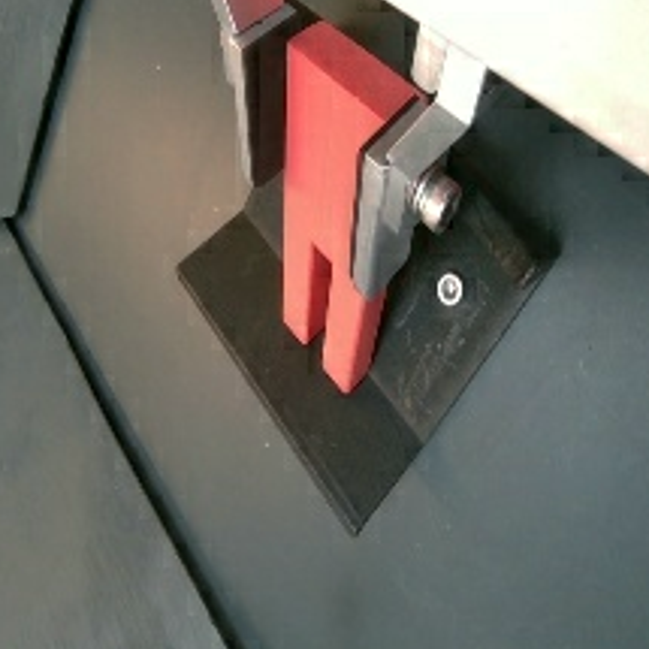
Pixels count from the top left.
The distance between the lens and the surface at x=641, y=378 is 16cm.
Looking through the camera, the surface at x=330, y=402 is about 20cm away.
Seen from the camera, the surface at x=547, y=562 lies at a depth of 19cm.
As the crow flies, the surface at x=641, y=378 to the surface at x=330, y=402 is 11cm.
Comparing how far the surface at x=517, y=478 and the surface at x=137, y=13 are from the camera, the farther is the surface at x=137, y=13.
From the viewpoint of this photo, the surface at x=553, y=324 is 18cm away.
